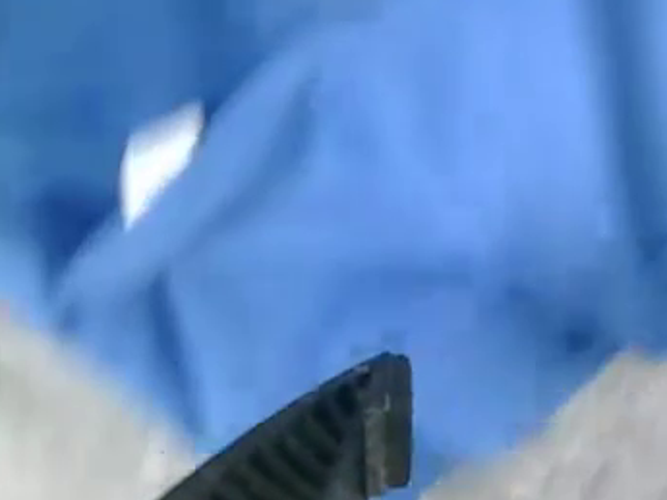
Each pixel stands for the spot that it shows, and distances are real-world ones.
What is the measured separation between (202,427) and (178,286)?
3.3cm

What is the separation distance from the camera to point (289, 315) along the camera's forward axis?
200mm

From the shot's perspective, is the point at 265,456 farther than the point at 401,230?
No

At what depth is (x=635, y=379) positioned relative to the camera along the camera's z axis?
0.655 ft

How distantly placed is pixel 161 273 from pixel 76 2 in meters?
0.060

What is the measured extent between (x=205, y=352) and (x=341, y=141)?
0.057 meters

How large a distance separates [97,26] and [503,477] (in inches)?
5.37

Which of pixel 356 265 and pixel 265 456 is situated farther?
pixel 356 265

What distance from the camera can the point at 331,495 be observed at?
0.106 m

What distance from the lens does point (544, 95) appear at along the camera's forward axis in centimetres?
18.4

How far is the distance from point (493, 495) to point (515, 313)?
1.81 inches

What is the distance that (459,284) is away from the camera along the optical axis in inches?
7.60

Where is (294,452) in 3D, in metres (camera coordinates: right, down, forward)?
(-0.005, 0.025, 0.110)

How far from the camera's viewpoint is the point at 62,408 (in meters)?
0.207

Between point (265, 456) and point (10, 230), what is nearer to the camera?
point (265, 456)

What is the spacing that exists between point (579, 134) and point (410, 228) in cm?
4.2

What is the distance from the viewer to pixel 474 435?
0.666ft

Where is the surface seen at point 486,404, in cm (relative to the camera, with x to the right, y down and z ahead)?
(3.5, 3.6, 20.0)

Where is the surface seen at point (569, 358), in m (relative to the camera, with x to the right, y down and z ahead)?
(0.054, 0.025, 0.196)

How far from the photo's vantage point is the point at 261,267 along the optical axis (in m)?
0.198

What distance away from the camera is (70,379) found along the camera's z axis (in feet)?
0.672
